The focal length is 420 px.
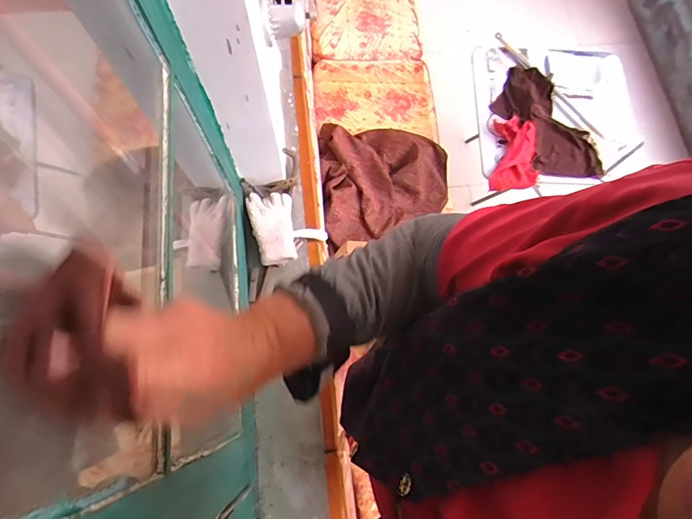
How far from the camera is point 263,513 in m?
0.744

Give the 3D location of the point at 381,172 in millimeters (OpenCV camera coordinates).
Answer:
(135, -332, 1622)

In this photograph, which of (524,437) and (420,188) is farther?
(420,188)

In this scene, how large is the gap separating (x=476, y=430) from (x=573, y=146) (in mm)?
1575

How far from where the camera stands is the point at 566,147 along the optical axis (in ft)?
5.086

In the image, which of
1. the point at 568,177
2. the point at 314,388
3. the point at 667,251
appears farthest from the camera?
the point at 568,177

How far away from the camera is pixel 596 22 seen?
2.258 m

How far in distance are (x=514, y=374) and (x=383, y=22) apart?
1.993 m

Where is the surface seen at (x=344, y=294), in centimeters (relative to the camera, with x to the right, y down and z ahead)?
(-0.1, 3.1, 38.1)

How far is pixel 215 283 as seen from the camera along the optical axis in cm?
91.0

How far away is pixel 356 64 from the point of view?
183.9 cm

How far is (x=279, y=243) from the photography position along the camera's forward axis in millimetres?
860

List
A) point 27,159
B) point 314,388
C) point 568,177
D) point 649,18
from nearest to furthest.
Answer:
point 314,388
point 27,159
point 568,177
point 649,18

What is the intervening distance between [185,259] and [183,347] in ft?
2.169

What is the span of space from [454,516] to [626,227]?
0.672 feet

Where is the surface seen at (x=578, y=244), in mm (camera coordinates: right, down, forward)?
(131, -8, 239)

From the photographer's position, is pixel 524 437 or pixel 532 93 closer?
pixel 524 437

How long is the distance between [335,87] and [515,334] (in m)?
1.711

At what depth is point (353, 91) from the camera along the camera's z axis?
1.767 meters

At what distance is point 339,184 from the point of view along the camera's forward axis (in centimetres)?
154.7

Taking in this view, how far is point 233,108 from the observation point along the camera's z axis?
692mm

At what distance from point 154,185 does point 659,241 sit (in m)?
0.431

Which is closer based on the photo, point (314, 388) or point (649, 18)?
point (314, 388)
